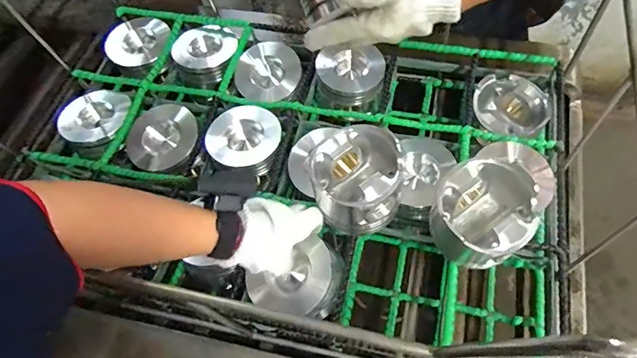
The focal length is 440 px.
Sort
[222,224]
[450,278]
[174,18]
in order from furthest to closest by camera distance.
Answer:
[174,18]
[450,278]
[222,224]

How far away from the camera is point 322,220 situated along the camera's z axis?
1.814 ft

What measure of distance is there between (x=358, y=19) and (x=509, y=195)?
27.9 centimetres

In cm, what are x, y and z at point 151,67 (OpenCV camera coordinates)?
(-27.9, -19.0, 75.6)

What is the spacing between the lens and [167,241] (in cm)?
44.9

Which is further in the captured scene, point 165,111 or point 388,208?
point 165,111

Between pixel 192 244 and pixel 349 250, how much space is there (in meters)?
0.200

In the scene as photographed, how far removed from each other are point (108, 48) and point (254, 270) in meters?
0.541

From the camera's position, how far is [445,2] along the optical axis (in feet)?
1.454

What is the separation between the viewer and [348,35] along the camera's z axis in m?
0.501

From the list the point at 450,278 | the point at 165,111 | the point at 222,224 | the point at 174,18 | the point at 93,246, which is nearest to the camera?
the point at 93,246

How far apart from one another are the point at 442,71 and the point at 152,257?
55.4cm

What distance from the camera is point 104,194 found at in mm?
415

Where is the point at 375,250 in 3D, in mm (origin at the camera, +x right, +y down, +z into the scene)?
(103, 126, 781)

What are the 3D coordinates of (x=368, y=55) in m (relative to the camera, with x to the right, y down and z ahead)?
(0.082, -0.199, 0.685)

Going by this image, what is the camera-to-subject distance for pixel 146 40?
31.33 inches

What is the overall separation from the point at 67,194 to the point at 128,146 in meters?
0.327

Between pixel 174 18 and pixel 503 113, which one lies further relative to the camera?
pixel 174 18

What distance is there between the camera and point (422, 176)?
618mm

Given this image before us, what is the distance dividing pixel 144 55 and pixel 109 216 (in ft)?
1.478

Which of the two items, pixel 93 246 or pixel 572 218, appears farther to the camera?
pixel 572 218

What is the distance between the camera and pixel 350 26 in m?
0.490

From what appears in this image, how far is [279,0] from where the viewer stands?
4.506ft
